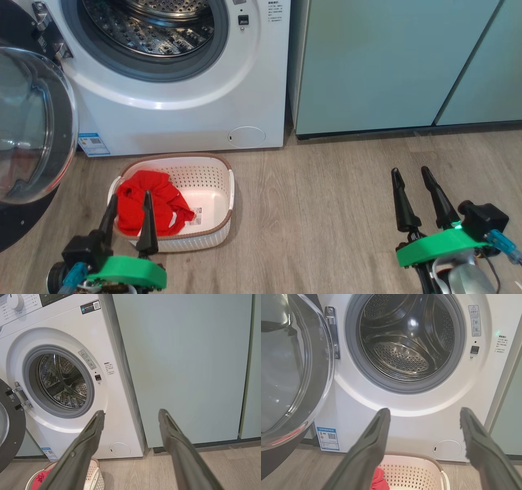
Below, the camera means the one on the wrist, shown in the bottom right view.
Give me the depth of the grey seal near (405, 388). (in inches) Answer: About 23.3 inches.
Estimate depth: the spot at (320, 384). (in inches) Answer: About 16.3 inches.
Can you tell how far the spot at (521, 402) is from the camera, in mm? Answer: About 530 millimeters.
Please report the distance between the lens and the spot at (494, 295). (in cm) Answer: About 39.9 centimeters.
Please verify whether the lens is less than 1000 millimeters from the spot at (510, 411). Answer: Yes.
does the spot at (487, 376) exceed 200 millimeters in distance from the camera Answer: Yes.
